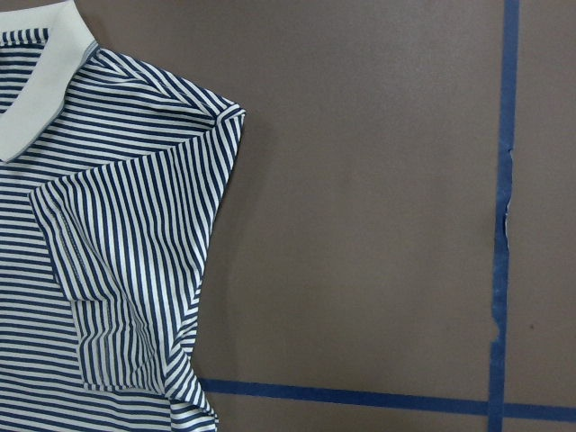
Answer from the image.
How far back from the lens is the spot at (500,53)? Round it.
29 cm
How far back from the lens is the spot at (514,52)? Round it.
29 cm
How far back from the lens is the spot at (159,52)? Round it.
32 cm
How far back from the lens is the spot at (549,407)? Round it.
28 cm
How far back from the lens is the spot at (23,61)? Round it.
33 cm
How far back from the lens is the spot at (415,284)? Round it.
29 cm
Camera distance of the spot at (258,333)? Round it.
30 cm
